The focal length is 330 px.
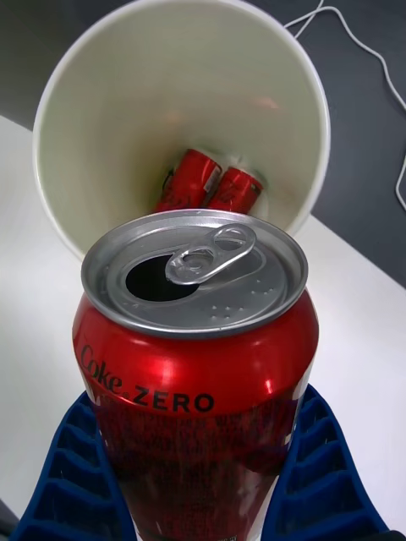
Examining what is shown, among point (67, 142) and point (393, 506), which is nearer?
point (67, 142)

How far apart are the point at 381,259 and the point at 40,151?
1058 mm

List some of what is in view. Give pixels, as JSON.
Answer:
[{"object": "can", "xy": [199, 363]}]

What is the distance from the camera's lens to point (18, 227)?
508mm

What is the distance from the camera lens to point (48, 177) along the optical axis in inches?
9.86

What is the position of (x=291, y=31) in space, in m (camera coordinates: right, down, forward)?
(0.309, -0.813, 1.104)

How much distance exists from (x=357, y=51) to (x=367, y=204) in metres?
0.521

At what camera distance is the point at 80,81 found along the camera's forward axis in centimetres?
24.7

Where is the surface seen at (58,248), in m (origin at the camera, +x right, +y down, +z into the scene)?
(-0.210, -0.036, 0.496)

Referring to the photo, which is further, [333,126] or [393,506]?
[333,126]

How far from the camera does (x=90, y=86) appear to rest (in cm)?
25.7

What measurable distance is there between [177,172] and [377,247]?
865mm

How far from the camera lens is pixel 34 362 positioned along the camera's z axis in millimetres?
491

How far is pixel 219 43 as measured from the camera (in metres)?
0.247

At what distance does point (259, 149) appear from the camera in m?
0.342

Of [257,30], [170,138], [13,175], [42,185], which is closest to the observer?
[257,30]

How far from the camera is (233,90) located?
0.291 metres

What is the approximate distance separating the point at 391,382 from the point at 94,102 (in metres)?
0.461
